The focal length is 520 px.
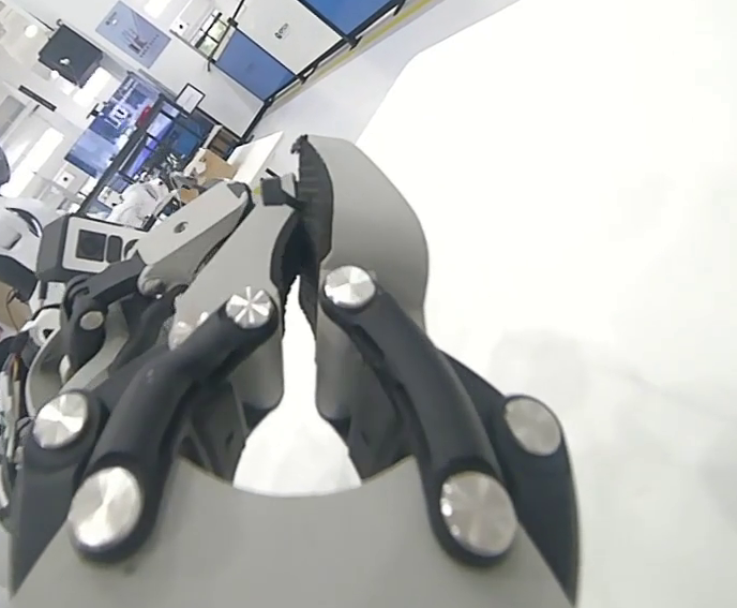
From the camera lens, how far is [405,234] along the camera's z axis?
0.108m

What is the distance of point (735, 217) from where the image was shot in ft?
0.751

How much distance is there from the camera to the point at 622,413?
23.3cm

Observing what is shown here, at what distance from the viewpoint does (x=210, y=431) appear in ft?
0.285

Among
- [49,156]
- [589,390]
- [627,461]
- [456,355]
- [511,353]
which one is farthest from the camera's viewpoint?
[49,156]

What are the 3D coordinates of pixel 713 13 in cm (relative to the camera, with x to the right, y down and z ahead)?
(20.6, -17.4, 27.9)

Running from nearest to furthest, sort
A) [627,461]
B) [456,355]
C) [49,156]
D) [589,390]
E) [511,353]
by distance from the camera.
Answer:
[627,461] < [589,390] < [511,353] < [456,355] < [49,156]

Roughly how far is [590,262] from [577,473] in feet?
0.346

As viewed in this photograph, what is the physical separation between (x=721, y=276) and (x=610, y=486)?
0.098 metres

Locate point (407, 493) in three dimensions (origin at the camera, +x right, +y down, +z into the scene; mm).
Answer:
(5, 24, 73)

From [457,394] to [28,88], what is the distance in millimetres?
6291

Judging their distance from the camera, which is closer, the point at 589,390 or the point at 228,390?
the point at 228,390

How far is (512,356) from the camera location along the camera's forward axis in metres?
0.291

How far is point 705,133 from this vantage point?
0.255 metres

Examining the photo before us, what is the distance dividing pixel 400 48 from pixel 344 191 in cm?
293.5

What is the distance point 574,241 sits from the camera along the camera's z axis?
0.953 feet

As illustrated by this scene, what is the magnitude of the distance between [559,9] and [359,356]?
45.8cm

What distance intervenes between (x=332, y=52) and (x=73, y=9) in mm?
2160

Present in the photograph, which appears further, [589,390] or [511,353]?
[511,353]

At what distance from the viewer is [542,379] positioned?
10.64 inches

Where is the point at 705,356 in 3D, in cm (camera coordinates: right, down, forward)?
(13.1, 1.6, 21.8)

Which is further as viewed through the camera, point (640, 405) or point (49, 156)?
point (49, 156)

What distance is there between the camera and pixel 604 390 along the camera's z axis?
24.3 centimetres
